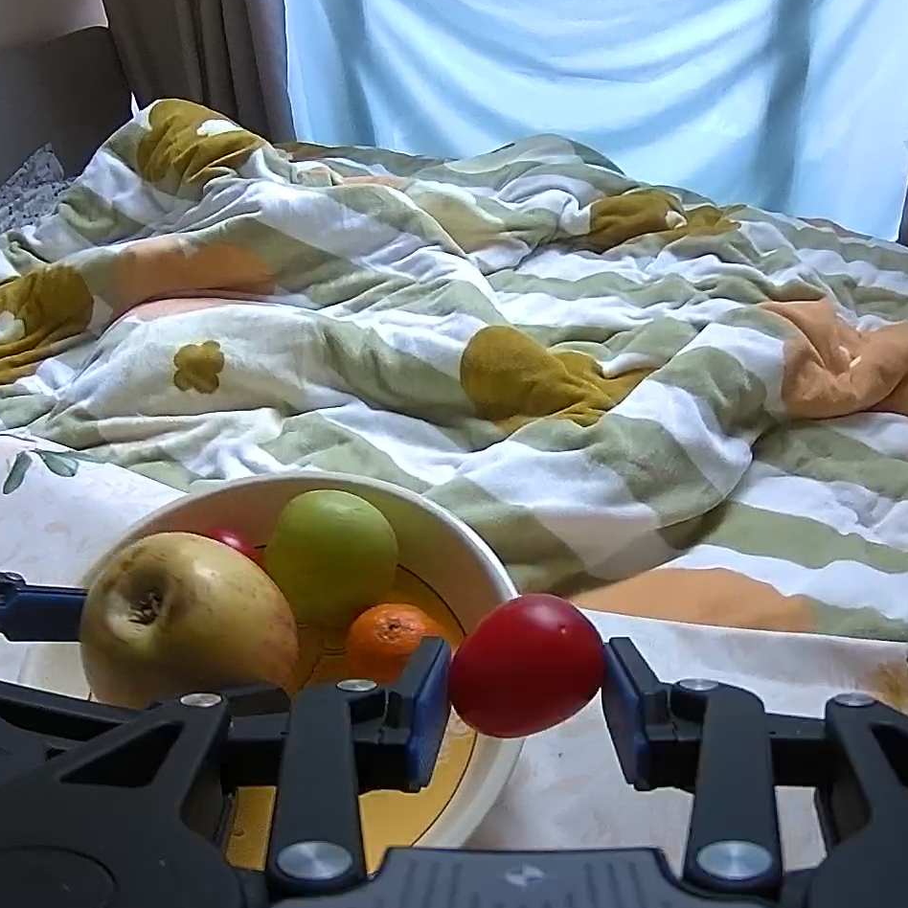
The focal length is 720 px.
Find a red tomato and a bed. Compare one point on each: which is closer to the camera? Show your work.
Red tomato: pixel (527, 677), depth ≈ 12.9 cm
Bed: pixel (848, 490), depth ≈ 60.1 cm
Depths: 12.9 < 60.1
Closer to the camera: red tomato
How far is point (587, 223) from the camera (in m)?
0.96
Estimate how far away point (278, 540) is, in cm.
25.2
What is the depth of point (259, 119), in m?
1.30
